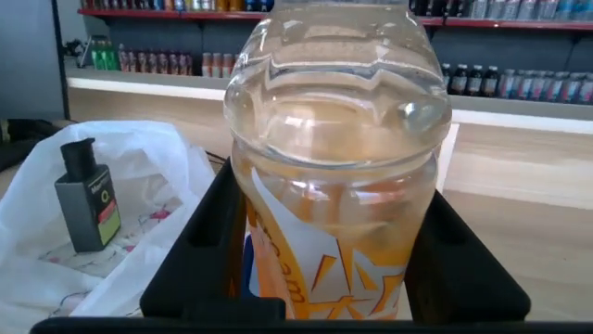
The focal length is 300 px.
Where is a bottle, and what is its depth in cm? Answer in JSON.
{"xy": [85, 191], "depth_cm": 34.5}
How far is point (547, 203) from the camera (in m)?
0.52
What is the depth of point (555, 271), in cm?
37.2
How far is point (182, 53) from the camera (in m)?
1.81
